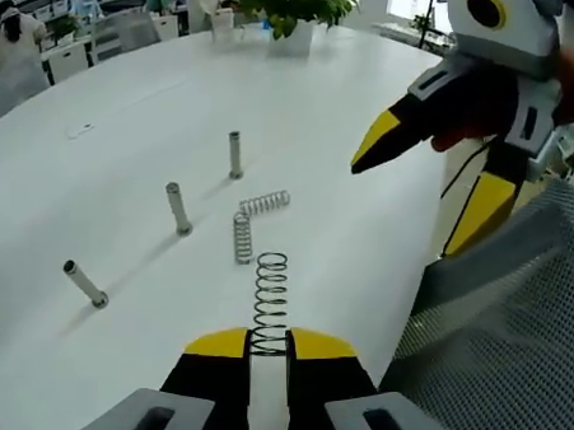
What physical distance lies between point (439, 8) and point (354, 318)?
10.029 feet

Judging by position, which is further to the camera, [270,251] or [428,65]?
[428,65]

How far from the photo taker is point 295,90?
0.528 metres

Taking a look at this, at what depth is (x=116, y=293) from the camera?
19.9 cm

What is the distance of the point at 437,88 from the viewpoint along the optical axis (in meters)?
0.148

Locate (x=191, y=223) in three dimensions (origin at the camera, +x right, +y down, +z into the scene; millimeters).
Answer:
(-98, 9, 264)

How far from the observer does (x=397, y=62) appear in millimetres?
897

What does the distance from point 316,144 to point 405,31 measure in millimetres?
3464

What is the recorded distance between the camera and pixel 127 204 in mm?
273

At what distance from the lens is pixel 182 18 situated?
3746mm

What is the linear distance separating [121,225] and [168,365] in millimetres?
160

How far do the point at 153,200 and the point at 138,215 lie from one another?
0.027 metres

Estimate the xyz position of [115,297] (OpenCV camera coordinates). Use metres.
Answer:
(-0.151, 0.075, 0.196)

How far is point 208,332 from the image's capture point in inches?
7.49

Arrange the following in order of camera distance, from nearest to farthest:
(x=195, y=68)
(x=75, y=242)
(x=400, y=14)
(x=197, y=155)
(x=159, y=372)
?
(x=159, y=372), (x=75, y=242), (x=197, y=155), (x=195, y=68), (x=400, y=14)

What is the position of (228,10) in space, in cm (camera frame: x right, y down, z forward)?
(-20.6, -75.3, 76.6)

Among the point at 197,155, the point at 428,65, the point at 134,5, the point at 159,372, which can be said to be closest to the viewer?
the point at 159,372

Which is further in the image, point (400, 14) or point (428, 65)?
point (400, 14)

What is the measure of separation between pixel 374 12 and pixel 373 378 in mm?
5856

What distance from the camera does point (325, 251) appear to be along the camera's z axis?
0.255 m

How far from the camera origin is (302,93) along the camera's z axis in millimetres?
518

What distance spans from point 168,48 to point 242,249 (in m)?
0.986

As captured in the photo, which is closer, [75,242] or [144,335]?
[144,335]
